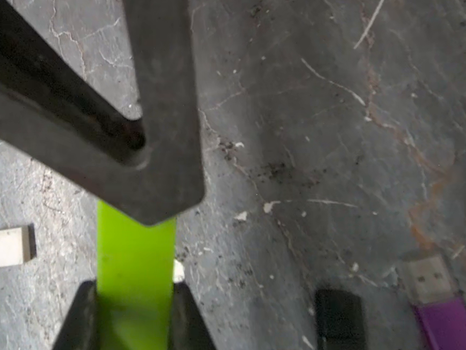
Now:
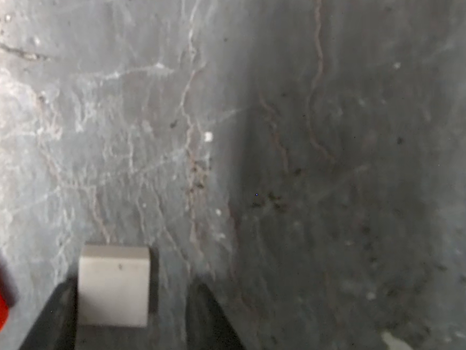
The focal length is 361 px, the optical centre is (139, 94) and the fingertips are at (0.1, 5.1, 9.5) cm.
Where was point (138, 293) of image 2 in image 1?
[16, 246]
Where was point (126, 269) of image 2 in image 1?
[10, 234]
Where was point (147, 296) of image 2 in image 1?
[22, 247]
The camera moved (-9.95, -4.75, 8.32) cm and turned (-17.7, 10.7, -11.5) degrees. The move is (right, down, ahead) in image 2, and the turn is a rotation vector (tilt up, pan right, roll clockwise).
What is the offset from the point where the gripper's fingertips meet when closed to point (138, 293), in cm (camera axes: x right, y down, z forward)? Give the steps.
Same point in image 1: (16, 246)
Lens distortion: small
With the camera's turn undone = (16, 246) rotated by (17.7, -10.7, 11.5) degrees = (-72, 100)
Parallax in x = -72 − 138 = -210 px
Pixels from centre = -72 − 139 = -211 px
Depth = (focal length × move right − pixels from centre × move ahead) ÷ parallax = (361 × (-9.95) − (-211) × 8.32) ÷ (-210) = (-3591.95 − (-1755.52)) ÷ (-210) = -1836.43 ÷ (-210) = 8.7 cm
Right of the camera ≈ 0.0 cm
Down from the camera ≈ 4.5 cm
Offset = (right, down, depth) − fingertips = (0.0, 4.5, 8.7) − (0.1, 5.1, 9.5) = (-0.1, -0.6, -0.8) cm
Would closing now pinch that exact spot? yes
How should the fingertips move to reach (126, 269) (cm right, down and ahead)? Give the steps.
Same point in image 1: (10, 234)
Lens distortion: small
With the camera's turn undone = (10, 234) rotated by (17.7, -10.7, 11.5) degrees = (-78, 88)
Parallax in x = -78 − 126 = -204 px
Pixels from centre = -78 − 139 = -217 px
Depth = (focal length × move right − pixels from centre × move ahead) ÷ parallax = (361 × (-9.95) − (-217) × 8.32) ÷ (-204) = (-3591.95 − (-1805.44)) ÷ (-204) = -1786.51 ÷ (-204) = 8.8 cm
Right of the camera ≈ -0.3 cm
Down from the camera ≈ 4.0 cm
Offset = (right, down, depth) − fingertips = (-0.3, 4.0, 8.8) − (0.1, 5.1, 9.5) = (-0.4, -1.1, -0.7) cm
Would closing now pinch that exact spot? maybe
